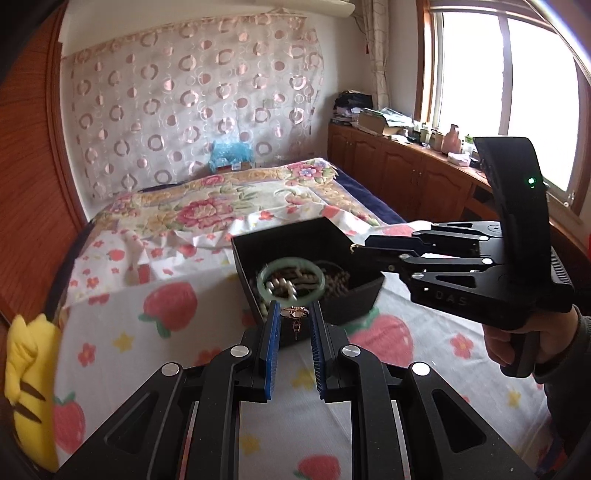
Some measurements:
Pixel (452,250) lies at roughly 16.3 cm from the camera.
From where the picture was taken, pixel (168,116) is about 139.8 cm away.
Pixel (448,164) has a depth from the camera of 104.6 cm.
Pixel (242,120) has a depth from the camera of 171.8 cm.
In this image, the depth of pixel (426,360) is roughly 19.3 cm.
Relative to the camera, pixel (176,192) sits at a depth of 112.3 cm.
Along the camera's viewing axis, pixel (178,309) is 24.3 cm out.
